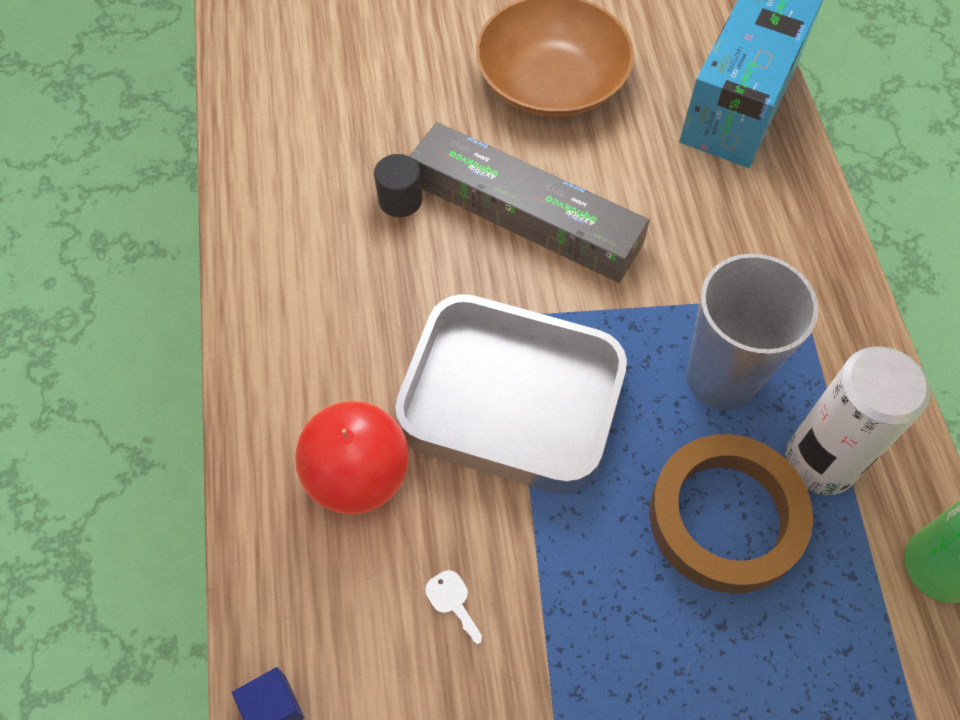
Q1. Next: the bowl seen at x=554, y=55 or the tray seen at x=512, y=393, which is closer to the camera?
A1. the tray

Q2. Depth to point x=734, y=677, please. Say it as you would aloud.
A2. twenty-five inches

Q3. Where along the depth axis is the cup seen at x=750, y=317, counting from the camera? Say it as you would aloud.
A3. twenty-eight inches

